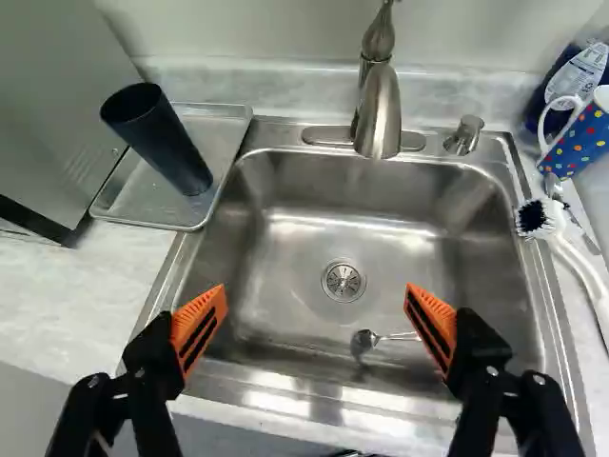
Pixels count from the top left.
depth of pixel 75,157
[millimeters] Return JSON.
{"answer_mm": 374}

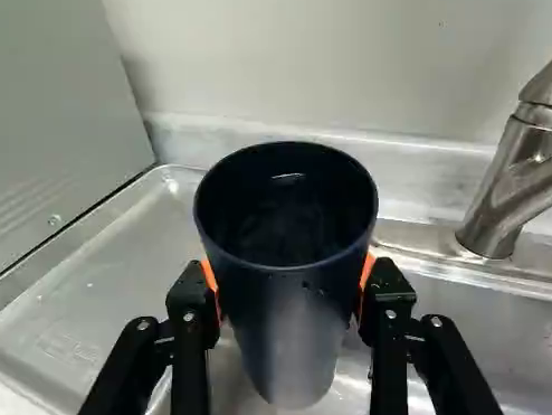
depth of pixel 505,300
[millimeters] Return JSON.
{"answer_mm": 270}

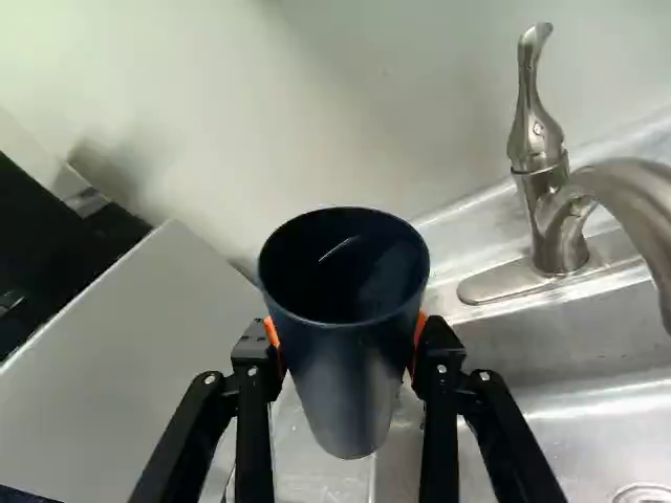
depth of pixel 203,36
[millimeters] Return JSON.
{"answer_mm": 307}

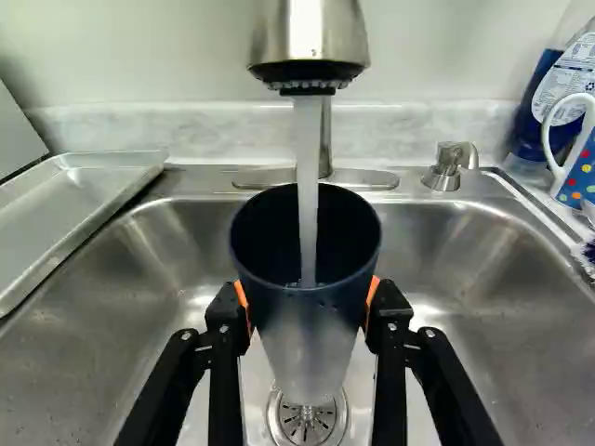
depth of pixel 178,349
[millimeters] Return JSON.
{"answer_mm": 111}

